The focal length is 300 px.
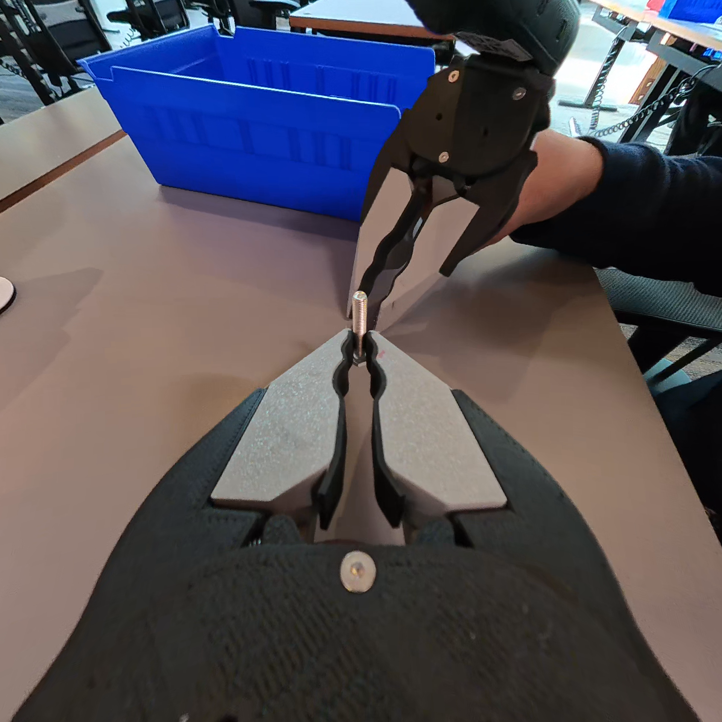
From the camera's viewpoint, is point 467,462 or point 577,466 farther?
point 577,466

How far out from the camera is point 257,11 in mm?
1541

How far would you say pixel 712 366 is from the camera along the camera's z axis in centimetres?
121.7

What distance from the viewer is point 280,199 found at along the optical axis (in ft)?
1.044

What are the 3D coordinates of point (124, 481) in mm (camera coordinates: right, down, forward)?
(-127, 65, 162)

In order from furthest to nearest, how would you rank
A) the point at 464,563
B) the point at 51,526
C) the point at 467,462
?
the point at 51,526
the point at 467,462
the point at 464,563

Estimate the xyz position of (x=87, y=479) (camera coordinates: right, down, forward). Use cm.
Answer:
(-14.7, 6.3, 16.2)

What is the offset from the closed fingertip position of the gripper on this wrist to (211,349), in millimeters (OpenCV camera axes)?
(-106, 7, 63)

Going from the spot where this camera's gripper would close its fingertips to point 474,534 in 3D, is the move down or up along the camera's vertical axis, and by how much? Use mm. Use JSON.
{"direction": "down", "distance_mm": 49}

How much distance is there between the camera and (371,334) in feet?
0.412

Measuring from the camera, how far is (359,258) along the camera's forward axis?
21.0 centimetres

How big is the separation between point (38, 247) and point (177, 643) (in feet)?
1.243

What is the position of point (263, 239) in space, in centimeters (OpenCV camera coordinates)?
(-9.5, -11.8, 29.4)

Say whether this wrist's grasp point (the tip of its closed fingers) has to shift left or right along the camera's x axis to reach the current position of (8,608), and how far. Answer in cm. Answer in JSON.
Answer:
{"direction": "left", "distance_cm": 15.2}

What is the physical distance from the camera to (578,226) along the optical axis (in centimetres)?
25.0

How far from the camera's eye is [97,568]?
140 mm

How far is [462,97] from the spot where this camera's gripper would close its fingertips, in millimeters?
141

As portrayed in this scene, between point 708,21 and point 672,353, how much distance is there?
2011mm

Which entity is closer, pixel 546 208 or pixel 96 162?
pixel 546 208

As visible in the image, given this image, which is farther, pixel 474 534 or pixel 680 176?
pixel 680 176

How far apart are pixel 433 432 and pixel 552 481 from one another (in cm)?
2.8

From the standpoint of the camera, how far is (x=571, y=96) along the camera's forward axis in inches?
124.54

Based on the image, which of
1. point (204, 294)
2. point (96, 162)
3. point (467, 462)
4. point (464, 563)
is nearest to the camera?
point (464, 563)

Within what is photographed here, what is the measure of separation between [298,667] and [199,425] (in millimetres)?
168

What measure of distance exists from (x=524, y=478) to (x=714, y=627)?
0.552 ft

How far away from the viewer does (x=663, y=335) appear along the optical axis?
1.294ft

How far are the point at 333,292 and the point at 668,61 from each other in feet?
9.074
